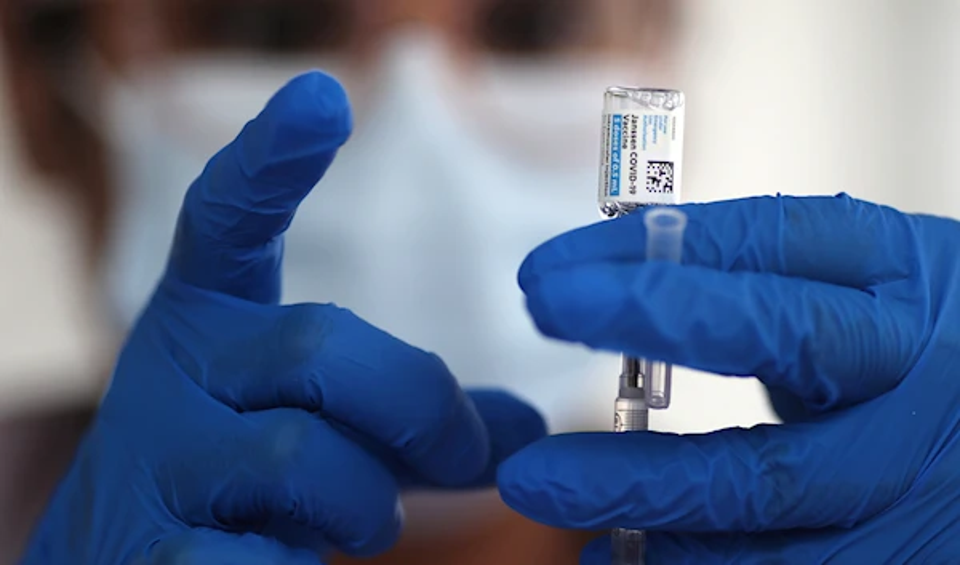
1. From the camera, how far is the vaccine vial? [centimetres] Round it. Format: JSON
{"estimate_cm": 26}
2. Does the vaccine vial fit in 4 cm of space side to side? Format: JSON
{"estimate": true}
